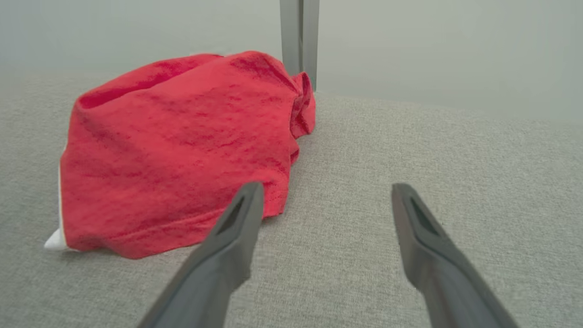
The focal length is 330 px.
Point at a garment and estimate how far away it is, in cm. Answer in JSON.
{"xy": [178, 147], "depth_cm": 20.5}
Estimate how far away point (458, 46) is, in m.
0.627
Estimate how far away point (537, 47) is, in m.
0.603
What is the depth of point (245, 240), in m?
0.086
